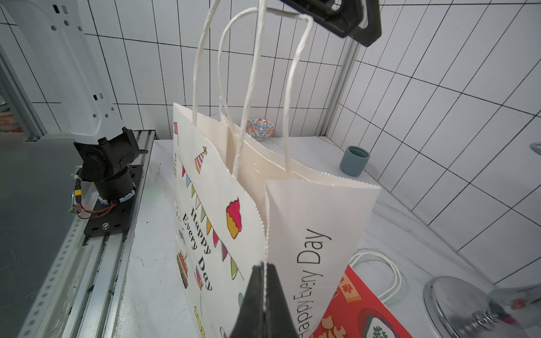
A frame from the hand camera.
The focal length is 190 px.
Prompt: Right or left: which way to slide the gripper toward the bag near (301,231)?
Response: right

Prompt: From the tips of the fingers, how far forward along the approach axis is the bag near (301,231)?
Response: 30 millimetres

